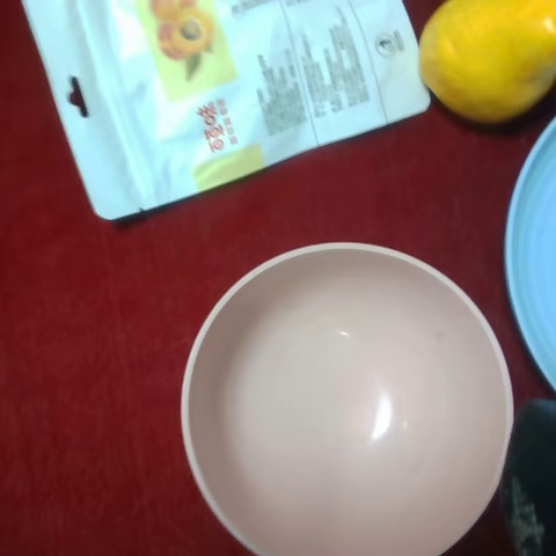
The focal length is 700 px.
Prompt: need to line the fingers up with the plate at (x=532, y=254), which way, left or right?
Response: Right.

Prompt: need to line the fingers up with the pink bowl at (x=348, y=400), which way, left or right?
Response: Right.

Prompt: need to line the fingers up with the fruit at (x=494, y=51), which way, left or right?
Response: Right.

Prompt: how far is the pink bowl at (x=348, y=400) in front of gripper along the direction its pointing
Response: About 0.220m.

